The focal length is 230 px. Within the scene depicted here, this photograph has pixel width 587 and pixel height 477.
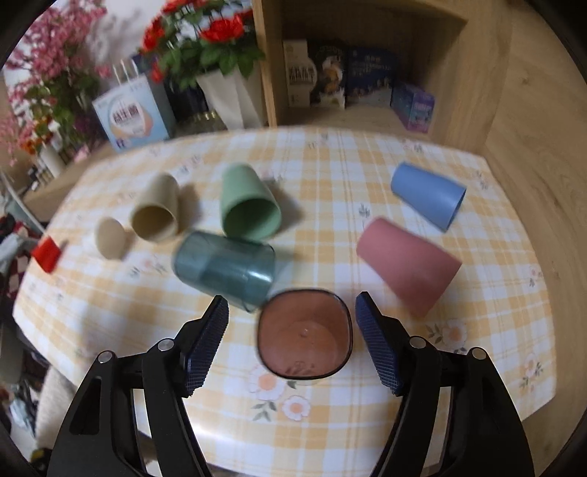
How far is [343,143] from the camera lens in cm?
42.5

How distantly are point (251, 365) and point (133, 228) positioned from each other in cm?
24.4

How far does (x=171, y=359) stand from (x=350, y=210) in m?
0.294

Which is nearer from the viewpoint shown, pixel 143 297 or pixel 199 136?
pixel 143 297

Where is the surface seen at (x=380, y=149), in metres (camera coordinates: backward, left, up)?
(-0.408, -0.184, 0.191)

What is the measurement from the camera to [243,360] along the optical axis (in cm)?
20.6

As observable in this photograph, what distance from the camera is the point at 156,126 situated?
21.78 inches

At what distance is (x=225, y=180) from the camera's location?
0.963ft

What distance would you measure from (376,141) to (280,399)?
19.15 inches

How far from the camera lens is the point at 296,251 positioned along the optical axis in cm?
28.0

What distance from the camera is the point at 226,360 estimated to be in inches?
8.10

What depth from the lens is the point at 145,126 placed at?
54.7cm

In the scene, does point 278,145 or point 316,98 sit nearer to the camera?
point 278,145

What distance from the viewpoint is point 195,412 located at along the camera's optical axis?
0.171m

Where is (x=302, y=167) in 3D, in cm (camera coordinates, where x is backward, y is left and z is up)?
(-38.1, -2.1, 13.3)

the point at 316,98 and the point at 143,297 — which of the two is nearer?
the point at 143,297

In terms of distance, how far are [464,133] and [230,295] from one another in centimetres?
60.4
